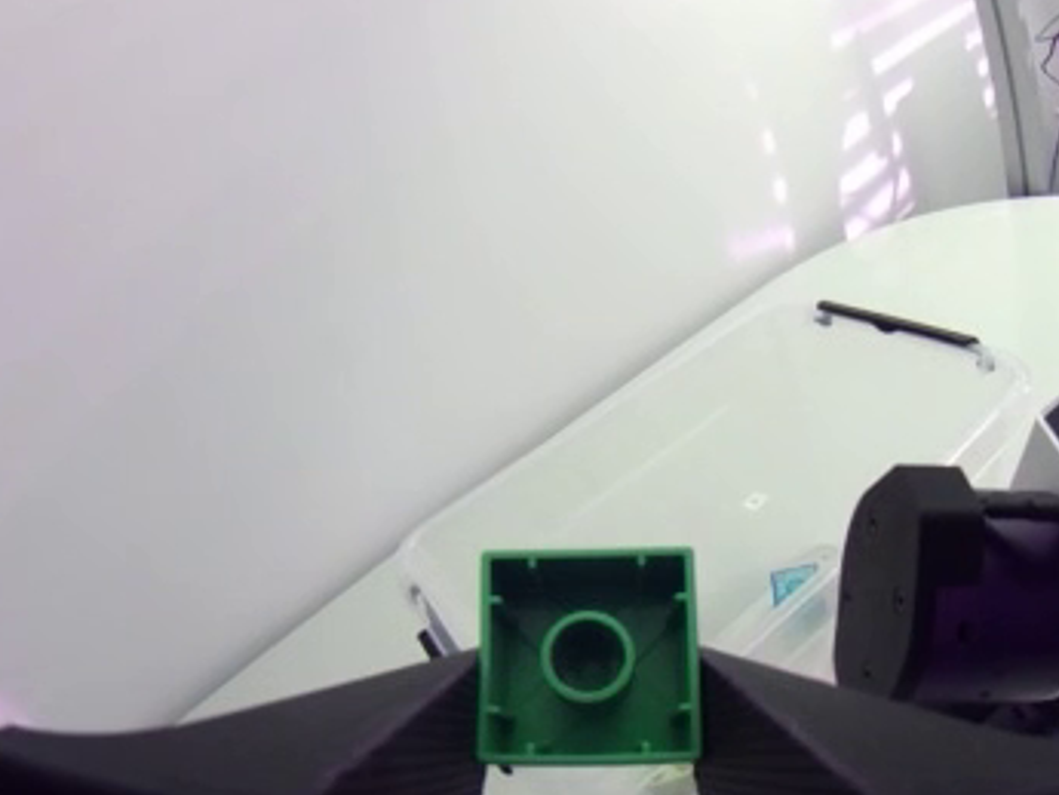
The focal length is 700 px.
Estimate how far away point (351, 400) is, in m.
0.613
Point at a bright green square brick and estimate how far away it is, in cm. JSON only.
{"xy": [590, 630], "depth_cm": 10.4}
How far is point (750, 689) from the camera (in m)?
0.081
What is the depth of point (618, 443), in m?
0.377
